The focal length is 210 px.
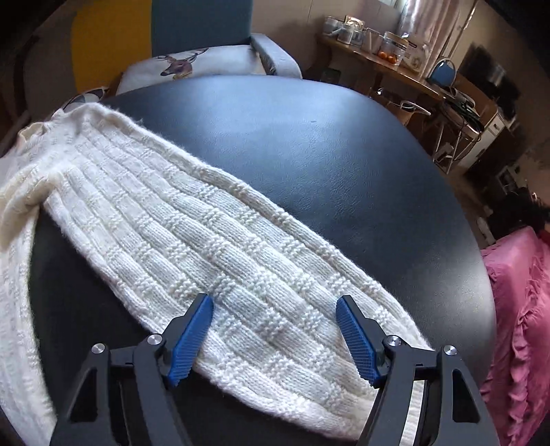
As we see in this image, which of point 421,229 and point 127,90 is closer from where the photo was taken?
point 421,229

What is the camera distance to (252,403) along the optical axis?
81mm

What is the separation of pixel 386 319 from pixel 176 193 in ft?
0.514

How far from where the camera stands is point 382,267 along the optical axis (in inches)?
5.34

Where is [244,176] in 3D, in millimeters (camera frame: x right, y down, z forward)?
(-22, -47, 151)

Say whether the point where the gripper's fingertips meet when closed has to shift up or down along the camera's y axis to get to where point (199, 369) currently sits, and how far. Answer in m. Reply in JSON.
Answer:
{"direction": "down", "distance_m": 0.026}

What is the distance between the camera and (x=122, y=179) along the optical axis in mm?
129

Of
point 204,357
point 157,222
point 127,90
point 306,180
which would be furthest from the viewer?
point 127,90

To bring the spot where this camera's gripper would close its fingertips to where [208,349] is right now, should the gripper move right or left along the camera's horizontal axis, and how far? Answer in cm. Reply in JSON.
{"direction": "left", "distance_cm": 3.3}

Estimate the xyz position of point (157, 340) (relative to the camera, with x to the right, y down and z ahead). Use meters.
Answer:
(-0.045, 0.039, 0.065)

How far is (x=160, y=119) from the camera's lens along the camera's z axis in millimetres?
176

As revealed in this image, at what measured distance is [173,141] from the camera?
161 mm

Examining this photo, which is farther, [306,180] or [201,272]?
[306,180]

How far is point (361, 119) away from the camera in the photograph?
234 millimetres

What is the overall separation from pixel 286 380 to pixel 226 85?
0.319m

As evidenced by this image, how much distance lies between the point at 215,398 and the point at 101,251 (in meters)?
0.109

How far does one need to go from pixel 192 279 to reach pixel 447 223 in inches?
9.84

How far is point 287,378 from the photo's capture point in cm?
8.8

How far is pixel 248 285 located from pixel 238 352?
3.5 cm

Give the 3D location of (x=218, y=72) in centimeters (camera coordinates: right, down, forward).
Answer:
(-15.2, -45.7, 42.6)

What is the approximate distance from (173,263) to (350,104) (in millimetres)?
308

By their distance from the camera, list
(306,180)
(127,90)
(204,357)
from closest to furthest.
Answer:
(204,357) → (306,180) → (127,90)

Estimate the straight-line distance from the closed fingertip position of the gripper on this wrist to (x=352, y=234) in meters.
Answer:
0.070

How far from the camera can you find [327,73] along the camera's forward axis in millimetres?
889

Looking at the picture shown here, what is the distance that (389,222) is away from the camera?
0.156m

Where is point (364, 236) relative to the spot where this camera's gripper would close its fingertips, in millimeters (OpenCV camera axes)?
(65, -39, 16)

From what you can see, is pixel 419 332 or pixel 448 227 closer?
pixel 419 332
